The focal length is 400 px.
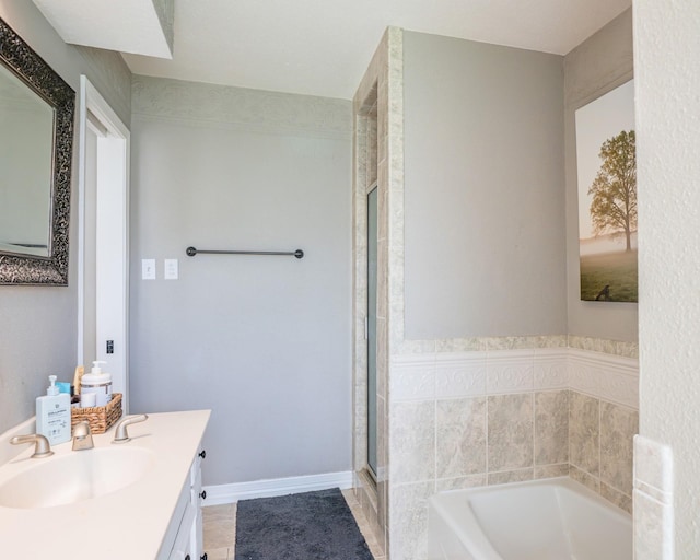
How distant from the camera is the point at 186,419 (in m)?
1.51

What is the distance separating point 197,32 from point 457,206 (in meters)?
1.48

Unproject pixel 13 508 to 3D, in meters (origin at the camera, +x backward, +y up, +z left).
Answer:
(-1.01, -0.57, 0.85)

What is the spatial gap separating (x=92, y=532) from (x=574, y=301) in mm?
2063

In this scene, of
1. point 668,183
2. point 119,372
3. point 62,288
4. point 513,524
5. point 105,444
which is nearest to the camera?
point 668,183

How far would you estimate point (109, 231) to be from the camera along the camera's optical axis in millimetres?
2127

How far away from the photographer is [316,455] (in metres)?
2.51

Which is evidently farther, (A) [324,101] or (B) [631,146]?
(A) [324,101]

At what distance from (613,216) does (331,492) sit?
7.01 feet

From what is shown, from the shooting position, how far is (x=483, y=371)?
1.92 meters

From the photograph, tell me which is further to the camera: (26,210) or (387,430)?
(387,430)

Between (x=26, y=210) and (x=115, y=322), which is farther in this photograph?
(x=115, y=322)

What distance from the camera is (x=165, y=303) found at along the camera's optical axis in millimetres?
2307

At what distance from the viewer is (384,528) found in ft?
6.22

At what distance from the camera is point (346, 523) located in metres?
2.15

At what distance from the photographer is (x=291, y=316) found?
2.48 metres

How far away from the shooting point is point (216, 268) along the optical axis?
7.80ft

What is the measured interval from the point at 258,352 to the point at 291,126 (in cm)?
141

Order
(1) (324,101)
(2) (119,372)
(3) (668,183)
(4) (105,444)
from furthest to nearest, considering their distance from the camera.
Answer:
(1) (324,101) > (2) (119,372) > (4) (105,444) > (3) (668,183)

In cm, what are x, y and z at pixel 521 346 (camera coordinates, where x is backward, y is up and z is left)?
(-198, -33, -84)

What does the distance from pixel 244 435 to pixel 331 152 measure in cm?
182

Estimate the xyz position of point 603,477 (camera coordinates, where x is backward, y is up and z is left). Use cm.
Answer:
(-180, -88, -113)

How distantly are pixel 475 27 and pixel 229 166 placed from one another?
1493mm
